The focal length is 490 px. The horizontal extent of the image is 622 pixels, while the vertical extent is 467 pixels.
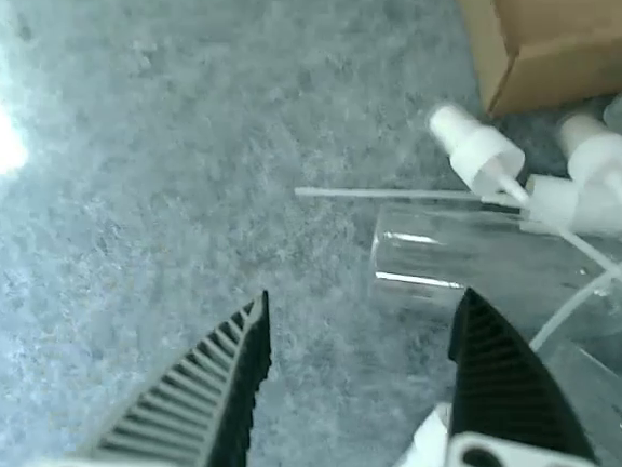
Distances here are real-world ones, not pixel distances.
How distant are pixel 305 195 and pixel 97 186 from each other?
0.104 metres

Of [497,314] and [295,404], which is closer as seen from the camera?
[497,314]

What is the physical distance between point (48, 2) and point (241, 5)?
0.109 m

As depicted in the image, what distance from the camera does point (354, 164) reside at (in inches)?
8.46

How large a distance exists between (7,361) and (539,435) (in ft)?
0.803

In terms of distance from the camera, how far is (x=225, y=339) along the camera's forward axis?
10.9 centimetres

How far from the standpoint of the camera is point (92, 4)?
0.848 ft

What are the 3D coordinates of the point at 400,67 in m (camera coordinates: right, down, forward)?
(0.040, -0.074, 0.219)

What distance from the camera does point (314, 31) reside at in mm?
230

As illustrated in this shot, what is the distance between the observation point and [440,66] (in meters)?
0.215

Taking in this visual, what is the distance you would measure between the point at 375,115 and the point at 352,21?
0.047 m

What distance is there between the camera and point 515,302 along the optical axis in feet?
0.623

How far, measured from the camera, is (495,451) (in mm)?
74

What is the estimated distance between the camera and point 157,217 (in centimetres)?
23.1

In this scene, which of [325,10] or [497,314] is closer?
[497,314]

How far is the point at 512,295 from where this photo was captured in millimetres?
190

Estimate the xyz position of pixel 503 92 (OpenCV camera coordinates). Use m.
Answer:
(0.070, -0.051, 0.178)

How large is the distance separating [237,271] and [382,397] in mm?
83

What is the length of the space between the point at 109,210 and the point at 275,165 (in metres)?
0.084

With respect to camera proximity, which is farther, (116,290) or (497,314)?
(116,290)

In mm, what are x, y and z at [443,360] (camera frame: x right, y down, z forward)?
(54, 51, 195)
